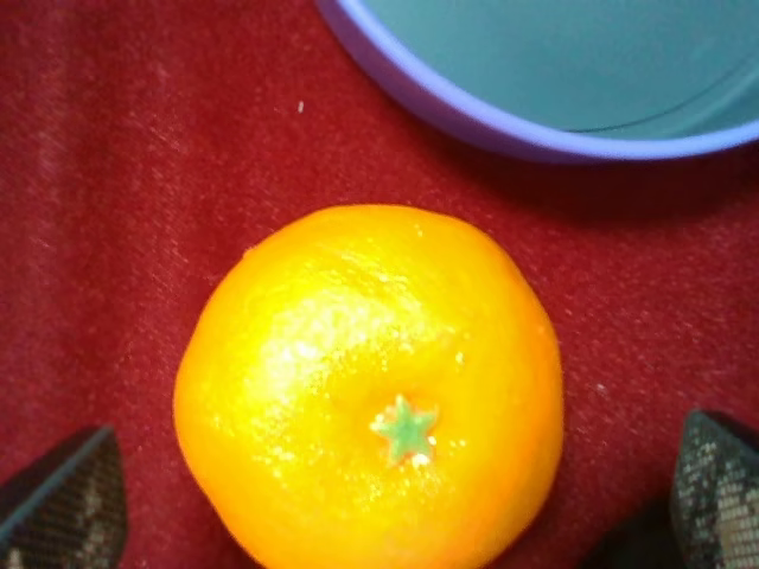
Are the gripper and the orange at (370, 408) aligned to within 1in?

Yes

